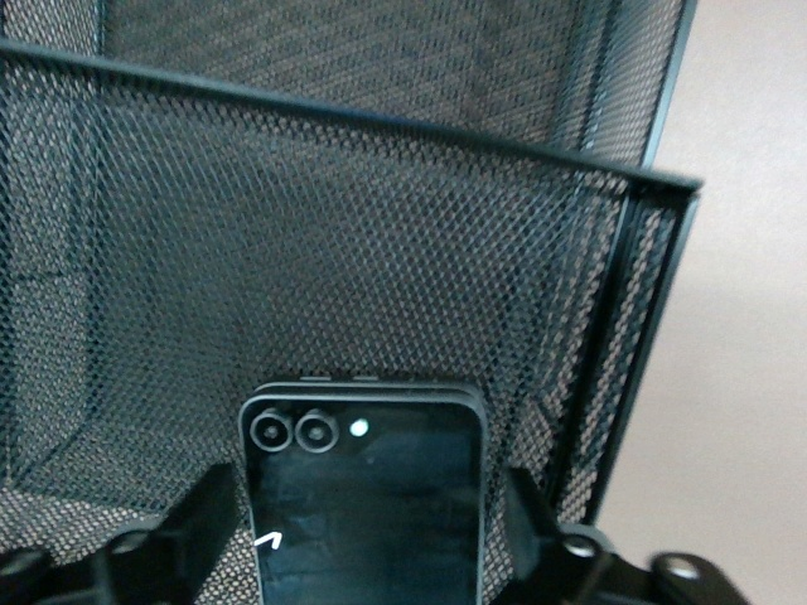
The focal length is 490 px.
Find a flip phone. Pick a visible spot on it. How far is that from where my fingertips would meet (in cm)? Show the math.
Where the fingertips would meet: at (374, 481), depth ≈ 16.4 cm
Flip phone: at (366, 498), depth ≈ 14.7 cm
Forward = object depth − fingertip depth = 14.7 − 16.4 = -1.7 cm
Right of the fingertips ≈ -0.1 cm
Down from the fingertips ≈ -0.1 cm
Distance = √(forward² + right² + down²) = √((-1.7)² + (-0.1)² + (-0.1)²) = 1.7 cm
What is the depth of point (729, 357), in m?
0.28
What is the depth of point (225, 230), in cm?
26.3
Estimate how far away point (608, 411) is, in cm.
14.7
